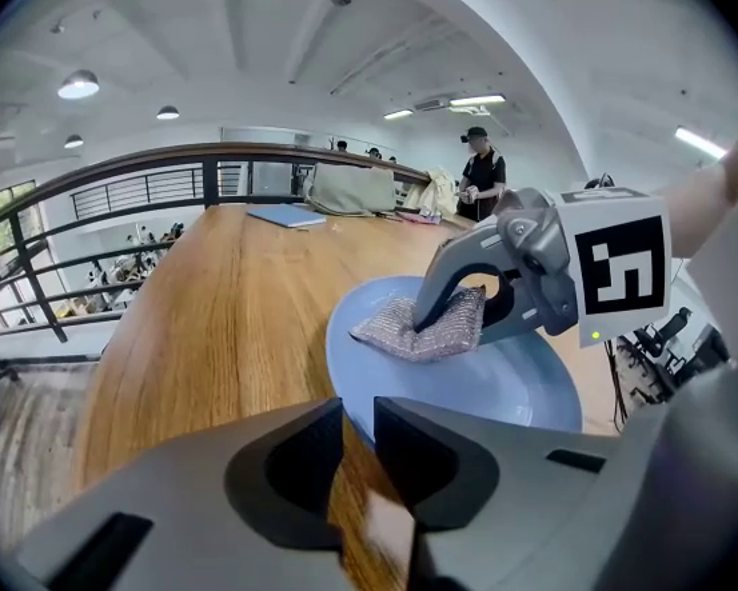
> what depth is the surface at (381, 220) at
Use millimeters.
It's about 716 mm away.
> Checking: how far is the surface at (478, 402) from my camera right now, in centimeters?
15.0 cm or so.
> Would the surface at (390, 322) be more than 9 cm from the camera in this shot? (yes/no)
yes
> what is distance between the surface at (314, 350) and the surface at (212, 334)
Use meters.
Estimated: 0.099 m.
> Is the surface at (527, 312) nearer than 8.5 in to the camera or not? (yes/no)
yes
